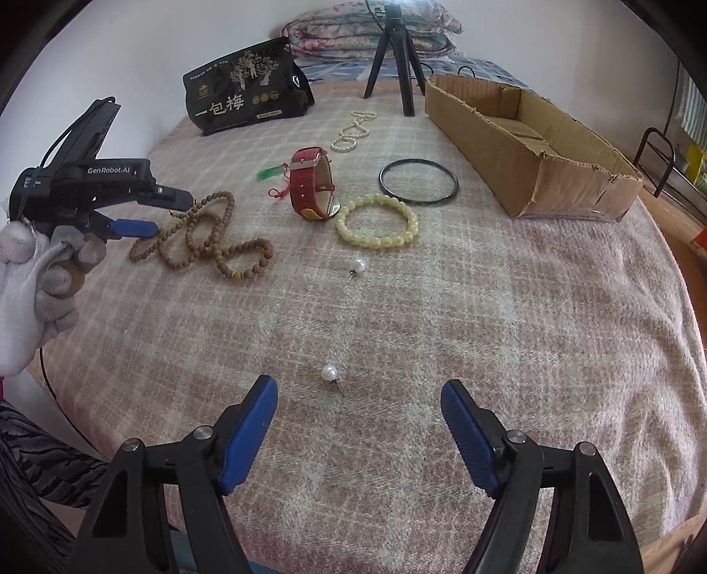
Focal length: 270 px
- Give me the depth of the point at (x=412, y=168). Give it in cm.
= 22.8
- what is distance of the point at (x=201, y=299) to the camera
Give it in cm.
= 17.8
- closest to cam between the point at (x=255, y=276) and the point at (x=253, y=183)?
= point at (x=255, y=276)
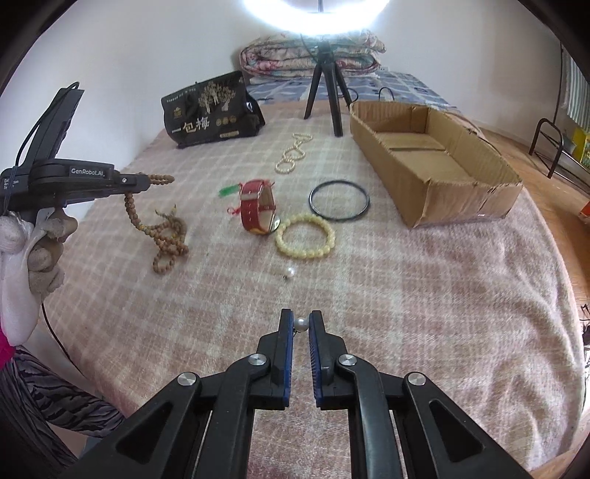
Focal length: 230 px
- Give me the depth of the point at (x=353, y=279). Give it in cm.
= 19.3
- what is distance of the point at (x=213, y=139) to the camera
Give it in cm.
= 43.6
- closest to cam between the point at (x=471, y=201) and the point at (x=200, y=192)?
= point at (x=471, y=201)
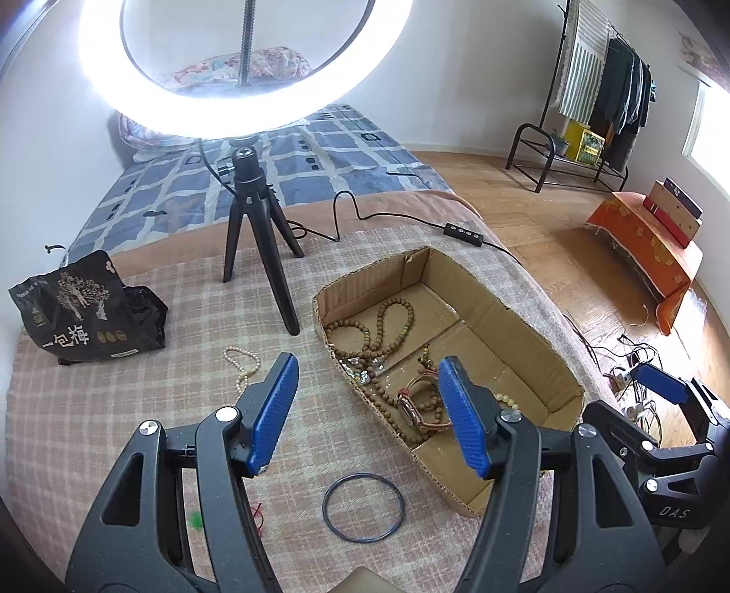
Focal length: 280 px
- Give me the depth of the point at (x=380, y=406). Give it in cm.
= 25.0
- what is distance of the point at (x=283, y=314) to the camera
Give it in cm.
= 30.7
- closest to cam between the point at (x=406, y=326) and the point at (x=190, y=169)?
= point at (x=406, y=326)
